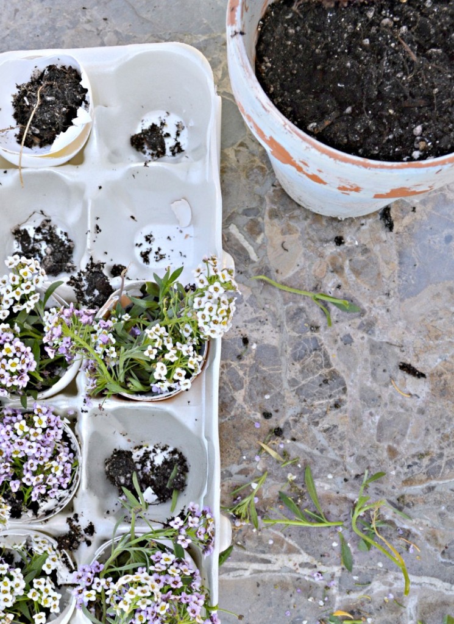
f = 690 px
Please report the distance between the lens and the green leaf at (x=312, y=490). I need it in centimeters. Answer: 28.7 cm
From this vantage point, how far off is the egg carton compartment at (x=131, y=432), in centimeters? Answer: 27.8 cm
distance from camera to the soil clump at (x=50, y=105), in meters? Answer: 0.274 m
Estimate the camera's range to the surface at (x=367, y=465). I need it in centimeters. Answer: 29.8 cm
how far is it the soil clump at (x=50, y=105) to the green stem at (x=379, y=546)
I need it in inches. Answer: 8.8 in
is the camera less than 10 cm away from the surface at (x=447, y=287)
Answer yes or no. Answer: No
